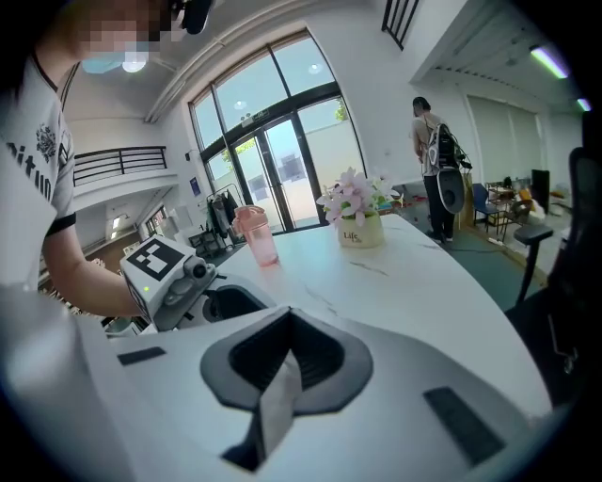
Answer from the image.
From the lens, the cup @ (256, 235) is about 0.39 metres away.
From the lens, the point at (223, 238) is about 3.32 metres away.
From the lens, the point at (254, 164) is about 2.78 metres away.
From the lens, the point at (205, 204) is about 3.18 metres away.
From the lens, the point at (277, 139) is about 2.47 metres away.
